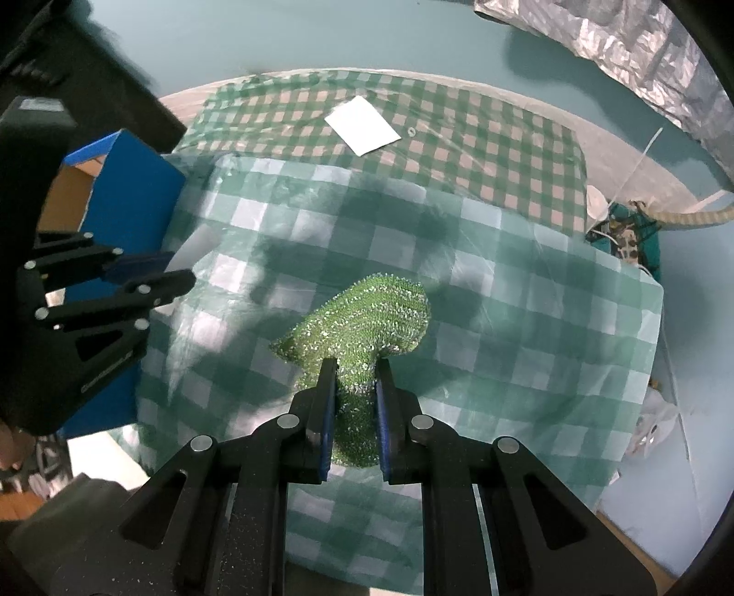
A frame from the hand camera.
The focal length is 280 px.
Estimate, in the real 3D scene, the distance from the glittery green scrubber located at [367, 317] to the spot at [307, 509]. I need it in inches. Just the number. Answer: 8.2
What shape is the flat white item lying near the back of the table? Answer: Roughly rectangular
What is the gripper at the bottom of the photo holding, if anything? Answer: A sparkly green scrubber
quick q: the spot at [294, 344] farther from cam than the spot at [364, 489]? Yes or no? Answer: No.
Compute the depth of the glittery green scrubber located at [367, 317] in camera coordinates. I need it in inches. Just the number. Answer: 4.3
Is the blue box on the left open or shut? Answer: The blue box is open.
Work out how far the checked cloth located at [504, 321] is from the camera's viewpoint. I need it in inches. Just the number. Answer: 7.8
